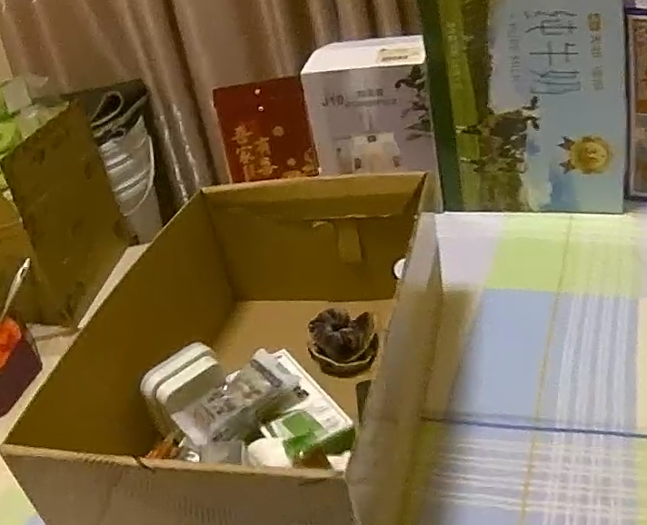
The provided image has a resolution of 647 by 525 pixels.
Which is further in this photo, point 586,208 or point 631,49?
point 586,208

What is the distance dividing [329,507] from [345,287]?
352 millimetres

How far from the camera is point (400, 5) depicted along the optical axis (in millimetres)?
1579

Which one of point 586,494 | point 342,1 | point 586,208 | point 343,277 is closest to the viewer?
point 586,494

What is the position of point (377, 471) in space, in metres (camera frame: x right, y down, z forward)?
(0.029, 0.111, 0.350)

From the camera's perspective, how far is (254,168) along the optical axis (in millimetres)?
814

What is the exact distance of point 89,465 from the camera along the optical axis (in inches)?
13.18

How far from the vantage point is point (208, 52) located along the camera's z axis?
5.732ft

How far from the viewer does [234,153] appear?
0.804 meters

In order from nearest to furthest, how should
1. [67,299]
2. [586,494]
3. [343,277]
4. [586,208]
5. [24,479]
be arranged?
[24,479], [586,494], [343,277], [586,208], [67,299]

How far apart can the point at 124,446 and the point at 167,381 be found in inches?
2.31

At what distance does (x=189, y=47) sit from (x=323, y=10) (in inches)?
15.01

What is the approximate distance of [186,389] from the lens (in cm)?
49.8

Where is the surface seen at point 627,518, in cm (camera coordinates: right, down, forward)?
(19.8, 15.7, 38.5)

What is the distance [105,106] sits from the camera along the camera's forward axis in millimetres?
1662

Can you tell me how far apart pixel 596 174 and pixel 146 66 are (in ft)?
4.579

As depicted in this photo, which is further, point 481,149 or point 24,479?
point 481,149

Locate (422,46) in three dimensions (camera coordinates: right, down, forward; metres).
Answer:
(0.104, -0.241, 0.719)

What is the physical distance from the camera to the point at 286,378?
50.9 cm

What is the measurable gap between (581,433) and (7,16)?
79.14 inches

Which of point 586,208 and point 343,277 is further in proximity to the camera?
point 586,208

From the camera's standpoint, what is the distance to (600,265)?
2.087ft

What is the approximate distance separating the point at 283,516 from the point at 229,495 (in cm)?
2.9
